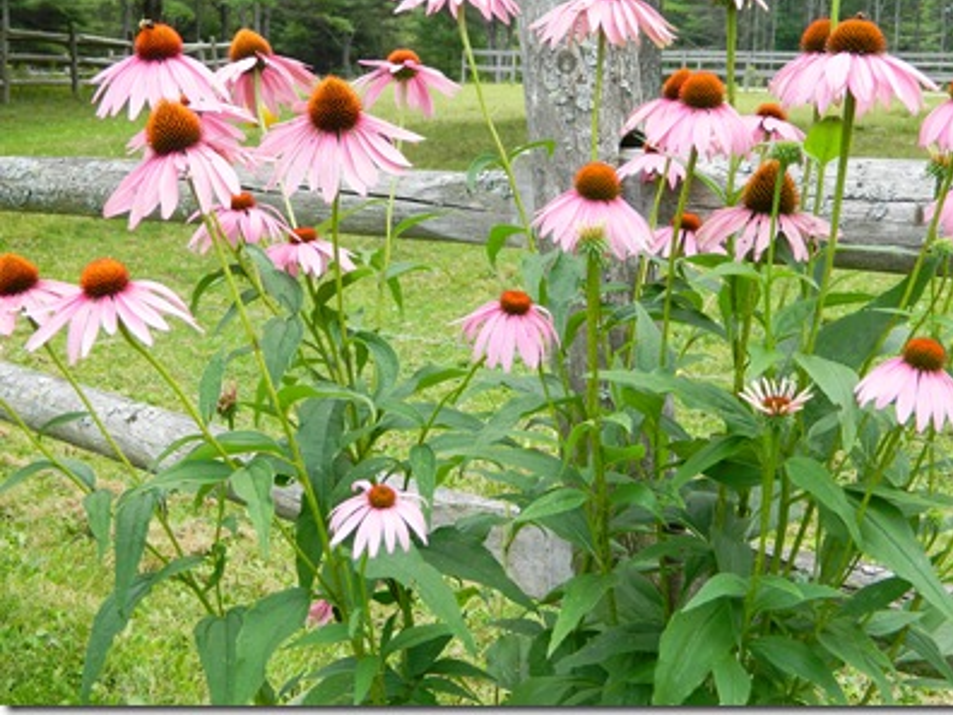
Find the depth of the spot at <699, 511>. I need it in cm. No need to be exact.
About 133 centimeters
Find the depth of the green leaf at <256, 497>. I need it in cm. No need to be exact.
About 113 centimeters
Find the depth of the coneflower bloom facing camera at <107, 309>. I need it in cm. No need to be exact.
About 113 centimeters
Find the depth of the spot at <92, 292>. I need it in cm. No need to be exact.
About 114 centimeters
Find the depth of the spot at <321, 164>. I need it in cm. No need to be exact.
About 116 centimeters
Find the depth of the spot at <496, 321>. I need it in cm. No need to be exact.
About 128 centimeters
